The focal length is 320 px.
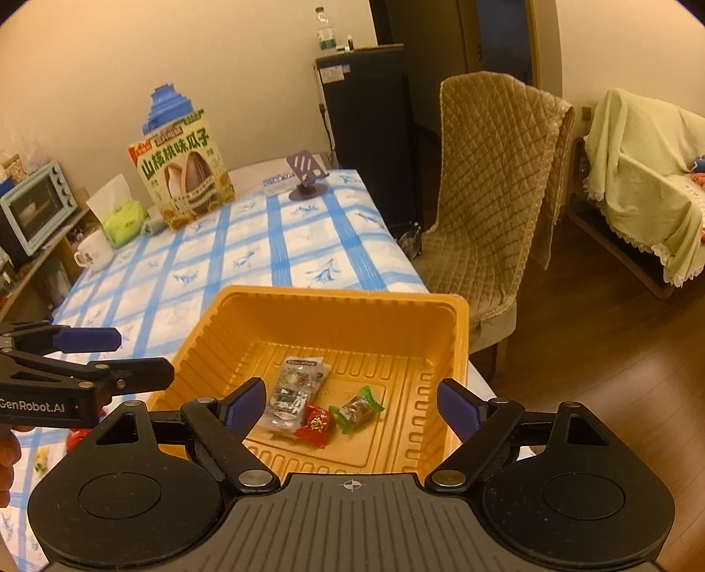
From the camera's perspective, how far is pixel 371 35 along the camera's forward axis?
101.4 centimetres

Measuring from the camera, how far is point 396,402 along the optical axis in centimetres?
30.1

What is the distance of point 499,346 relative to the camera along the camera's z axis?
3.169ft

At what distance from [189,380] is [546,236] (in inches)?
31.47

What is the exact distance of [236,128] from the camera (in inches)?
47.15

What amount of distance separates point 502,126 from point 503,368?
82.4 centimetres

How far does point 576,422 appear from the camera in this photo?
0.072m

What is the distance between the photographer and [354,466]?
0.263 meters

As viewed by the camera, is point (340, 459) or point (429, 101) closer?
point (340, 459)

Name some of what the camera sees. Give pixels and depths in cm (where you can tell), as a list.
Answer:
- green-wrapped candy [357, 409]: 28.7 cm
- purple phone stand [306, 176]: 65.0 cm
- quilt-covered chair [485, 198]: 79.4 cm
- orange plastic tray [344, 293]: 32.8 cm
- clear snack packet [295, 392]
- tissue pack [124, 222]: 73.7 cm

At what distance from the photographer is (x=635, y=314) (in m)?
1.129

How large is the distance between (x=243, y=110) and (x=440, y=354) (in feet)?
4.317

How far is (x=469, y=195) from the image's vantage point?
85.5 centimetres

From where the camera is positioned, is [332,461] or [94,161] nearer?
[332,461]

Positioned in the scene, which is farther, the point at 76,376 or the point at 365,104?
the point at 365,104

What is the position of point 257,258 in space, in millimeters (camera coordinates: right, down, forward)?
(-154, -76, 533)

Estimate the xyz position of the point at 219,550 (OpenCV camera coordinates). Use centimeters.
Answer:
(-2.0, 3.8, 3.7)

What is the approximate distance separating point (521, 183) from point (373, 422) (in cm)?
63.6
